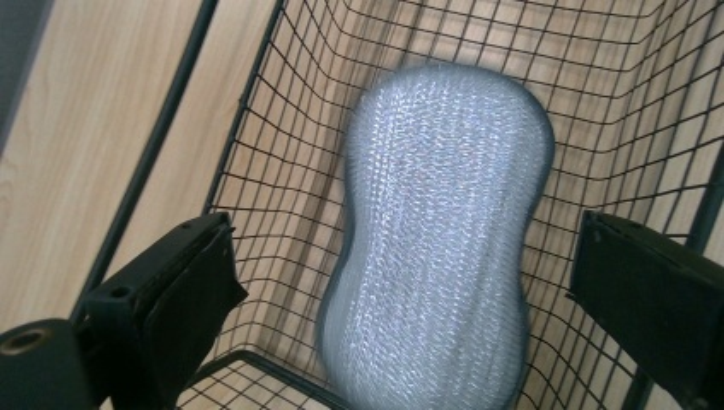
### Are the camera and the point at [350, 287] separated by more than 250 millimetres? (Y/N)
N.

### So how far away from us is the sponge in this picture? Use millimeters. A rough figure will do. Don't guess: give 'absent' if it isn't shown.
170 millimetres.

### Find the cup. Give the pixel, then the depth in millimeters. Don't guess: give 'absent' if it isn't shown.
absent

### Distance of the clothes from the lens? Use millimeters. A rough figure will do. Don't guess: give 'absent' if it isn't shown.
absent

